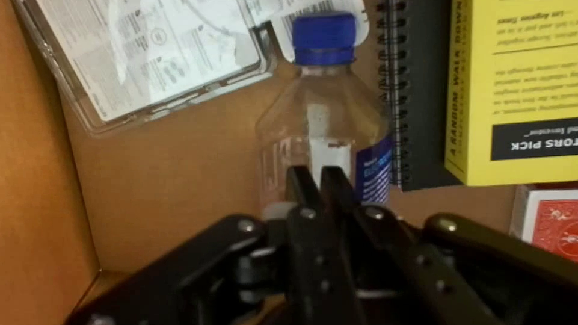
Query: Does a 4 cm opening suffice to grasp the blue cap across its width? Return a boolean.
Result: true
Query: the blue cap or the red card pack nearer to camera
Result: the blue cap
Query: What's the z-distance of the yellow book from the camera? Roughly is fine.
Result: 21 cm
